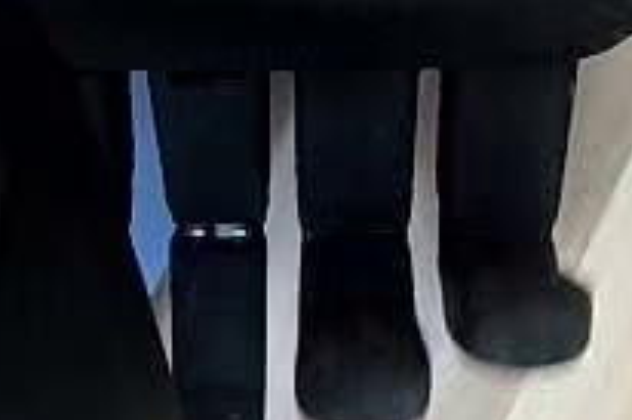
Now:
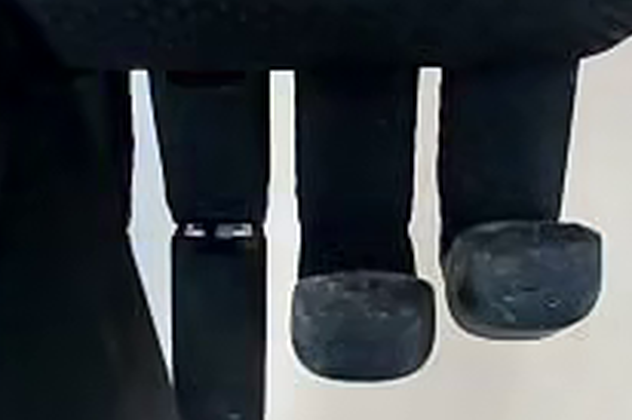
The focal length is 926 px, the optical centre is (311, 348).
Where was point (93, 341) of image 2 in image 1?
on the gripper
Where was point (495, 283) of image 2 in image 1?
moved
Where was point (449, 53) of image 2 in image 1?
on the gripper
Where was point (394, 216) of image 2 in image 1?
on the gripper
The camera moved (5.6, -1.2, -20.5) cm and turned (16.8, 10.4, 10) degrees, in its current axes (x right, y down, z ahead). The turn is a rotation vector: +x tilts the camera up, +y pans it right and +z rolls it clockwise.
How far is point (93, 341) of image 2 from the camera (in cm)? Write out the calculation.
Match in image 1: it moves with the camera, so can't triangulate
Estimated depth ≈ 5.9 cm
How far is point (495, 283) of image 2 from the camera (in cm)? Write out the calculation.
Match in image 1: it moved, so can't triangulate
Estimated depth ≈ 12.5 cm
